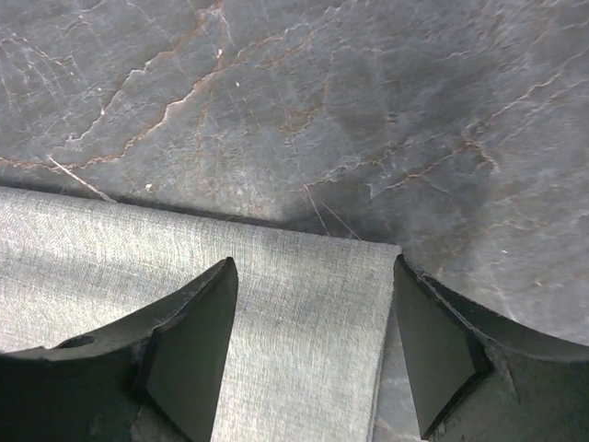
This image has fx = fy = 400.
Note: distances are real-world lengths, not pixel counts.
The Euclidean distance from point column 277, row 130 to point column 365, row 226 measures 0.056m.
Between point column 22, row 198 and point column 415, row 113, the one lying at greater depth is point column 22, row 198.
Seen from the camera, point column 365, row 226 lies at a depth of 0.171m.
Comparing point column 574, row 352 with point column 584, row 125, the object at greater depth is point column 584, row 125.
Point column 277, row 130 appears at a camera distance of 0.172m.
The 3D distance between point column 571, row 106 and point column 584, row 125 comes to 0.009m.
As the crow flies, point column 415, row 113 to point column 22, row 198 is 0.199m.
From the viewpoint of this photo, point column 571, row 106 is 0.141m away.
